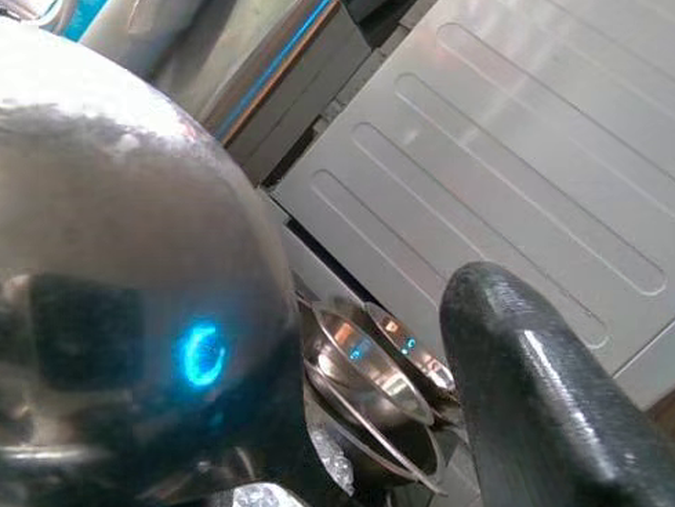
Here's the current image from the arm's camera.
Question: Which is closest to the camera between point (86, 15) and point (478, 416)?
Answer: point (478, 416)

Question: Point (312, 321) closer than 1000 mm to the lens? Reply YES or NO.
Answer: YES

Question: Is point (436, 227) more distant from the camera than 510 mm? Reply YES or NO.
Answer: YES

